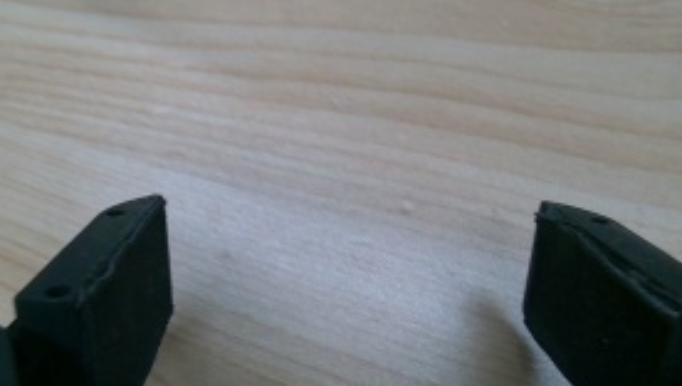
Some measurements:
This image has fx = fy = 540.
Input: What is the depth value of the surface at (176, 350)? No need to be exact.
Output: It's about 102 mm away.
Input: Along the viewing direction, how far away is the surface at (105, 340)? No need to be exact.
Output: I'd say 64 mm.
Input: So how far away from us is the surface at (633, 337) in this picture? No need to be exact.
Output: 71 mm, roughly.
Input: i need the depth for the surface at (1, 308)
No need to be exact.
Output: I'd say 104 mm.
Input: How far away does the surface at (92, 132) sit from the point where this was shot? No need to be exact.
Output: About 128 mm.
